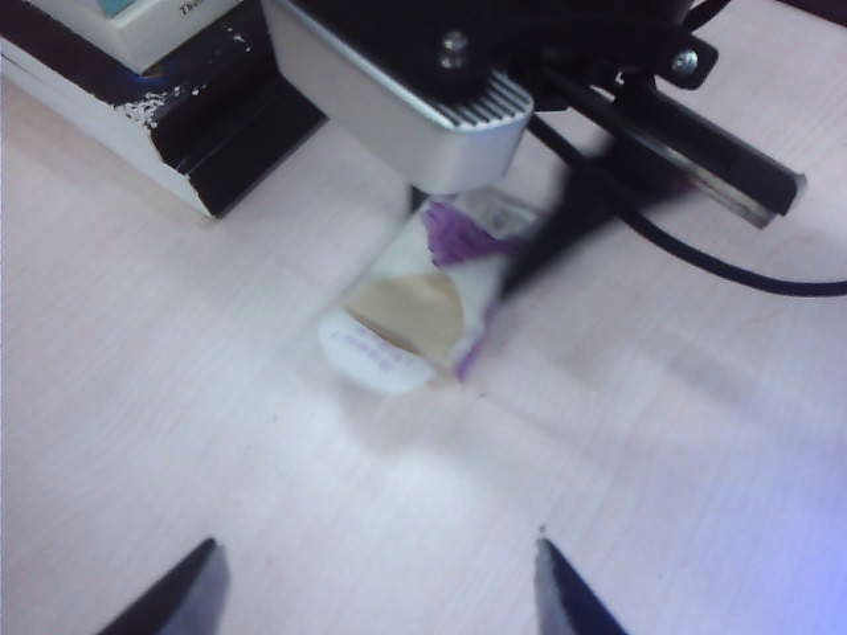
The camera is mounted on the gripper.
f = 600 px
The packet near [437, 304] lies ahead of the gripper tips, along the gripper axis, by 14.3 cm.
Measured left/right from the fingertips, the packet near [437, 304] sits 0.9 cm right.
